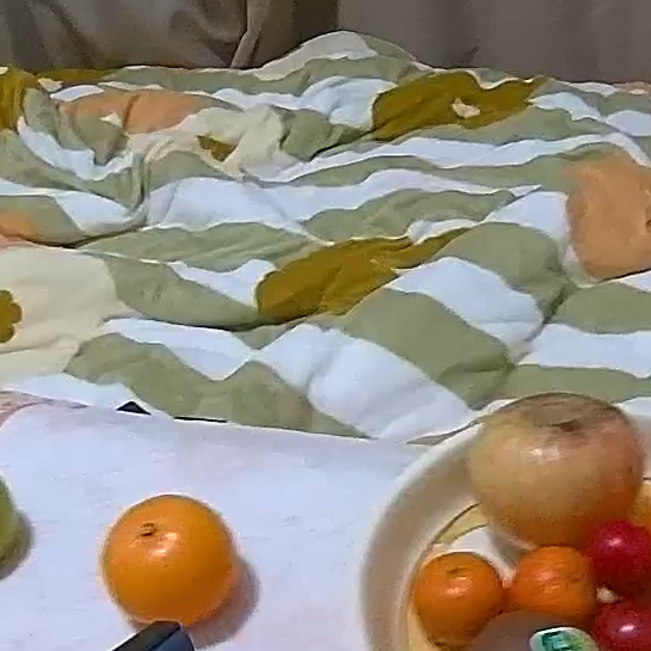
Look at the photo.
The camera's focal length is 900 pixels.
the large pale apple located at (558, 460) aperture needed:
70 millimeters
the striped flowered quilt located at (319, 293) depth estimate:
858 millimeters
